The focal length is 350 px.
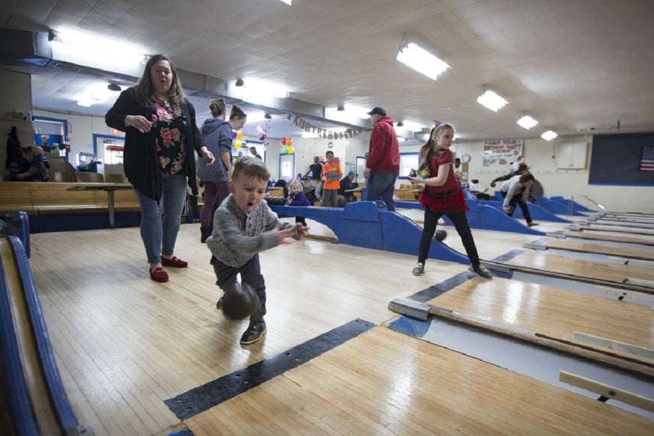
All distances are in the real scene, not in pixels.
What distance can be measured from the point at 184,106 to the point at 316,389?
216cm

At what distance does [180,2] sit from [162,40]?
143 centimetres

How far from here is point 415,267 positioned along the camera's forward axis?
2951 millimetres

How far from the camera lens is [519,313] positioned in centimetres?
203

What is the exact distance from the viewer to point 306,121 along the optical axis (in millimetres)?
10602

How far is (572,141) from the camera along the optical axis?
43.6ft

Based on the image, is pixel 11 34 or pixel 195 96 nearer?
pixel 11 34

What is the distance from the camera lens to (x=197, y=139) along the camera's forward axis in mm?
2586

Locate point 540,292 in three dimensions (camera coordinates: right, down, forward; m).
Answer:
(1.51, 0.52, 2.45)

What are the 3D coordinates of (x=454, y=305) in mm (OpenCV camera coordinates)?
(773, 533, 2107)

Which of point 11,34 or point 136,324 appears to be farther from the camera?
point 11,34

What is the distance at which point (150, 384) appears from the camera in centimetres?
125

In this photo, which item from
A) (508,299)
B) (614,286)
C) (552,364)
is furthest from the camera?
(614,286)

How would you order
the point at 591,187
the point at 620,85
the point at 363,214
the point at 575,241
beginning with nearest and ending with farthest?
the point at 363,214 → the point at 575,241 → the point at 620,85 → the point at 591,187

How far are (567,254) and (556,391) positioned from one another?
3387mm

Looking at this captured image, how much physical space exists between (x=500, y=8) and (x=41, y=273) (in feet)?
17.6

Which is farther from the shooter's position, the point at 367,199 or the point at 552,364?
the point at 367,199

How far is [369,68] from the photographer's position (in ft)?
21.3

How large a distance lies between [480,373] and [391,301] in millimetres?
748

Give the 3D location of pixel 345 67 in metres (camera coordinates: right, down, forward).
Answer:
(0.35, -2.82, 6.48)

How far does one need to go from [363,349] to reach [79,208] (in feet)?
17.5

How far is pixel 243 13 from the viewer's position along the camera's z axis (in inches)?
176

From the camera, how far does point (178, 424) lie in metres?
1.05
